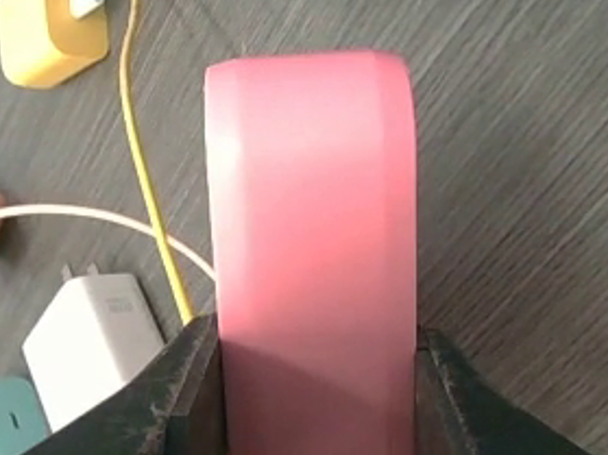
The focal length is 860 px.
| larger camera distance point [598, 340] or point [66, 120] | Point [66, 120]. |
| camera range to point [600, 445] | 20.3 cm. |
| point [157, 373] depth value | 11.5 cm. |
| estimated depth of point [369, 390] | 12.8 cm. |
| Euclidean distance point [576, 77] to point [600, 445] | 9.0 cm. |
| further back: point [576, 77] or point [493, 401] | Point [576, 77]. |
